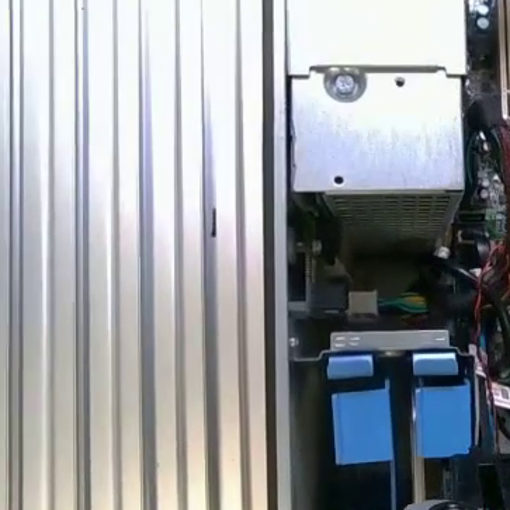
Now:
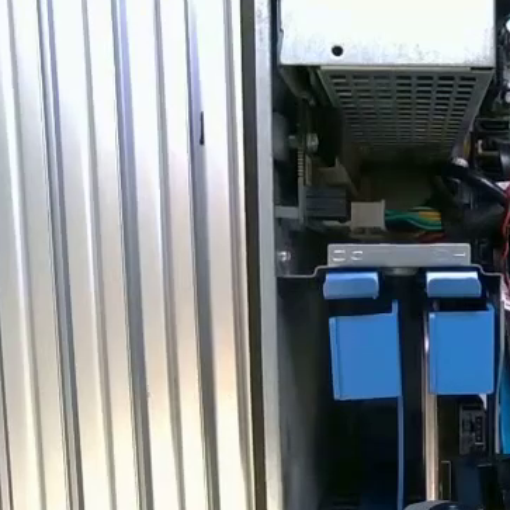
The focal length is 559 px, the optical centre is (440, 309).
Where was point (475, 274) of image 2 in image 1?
[453, 355]
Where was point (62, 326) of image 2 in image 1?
[80, 403]
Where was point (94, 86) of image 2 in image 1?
[120, 189]
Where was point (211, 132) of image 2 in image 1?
[221, 224]
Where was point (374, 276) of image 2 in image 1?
[369, 358]
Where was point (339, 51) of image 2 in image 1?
[340, 180]
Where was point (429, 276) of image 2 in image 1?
[414, 357]
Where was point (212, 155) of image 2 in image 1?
[222, 245]
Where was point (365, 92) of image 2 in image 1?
[361, 206]
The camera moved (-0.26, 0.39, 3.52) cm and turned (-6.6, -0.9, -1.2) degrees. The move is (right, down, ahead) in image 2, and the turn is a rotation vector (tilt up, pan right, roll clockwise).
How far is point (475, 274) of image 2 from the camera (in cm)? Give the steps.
Same point in image 1: (453, 355)
Lens distortion: small
Without the rotation = (453, 355) rotated by (6.6, 0.9, 1.2) degrees = (461, 291)
Shift in y = 291 - 274 = 17 px
Pixels from centre = 291 - 309 = -18 px
Depth = (focal length · move down - pixels from centre · move ahead) / shift = (559 · 0.39 - (-18) · 3.52) / 17 = (218.01 - (-63.36)) / 17 = 281.37 / 17 = 16.6 cm
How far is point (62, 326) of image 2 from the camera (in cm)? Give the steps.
Same point in image 1: (80, 403)
Lens distortion: too large to triangulate
Depth ≈ 31.5 cm
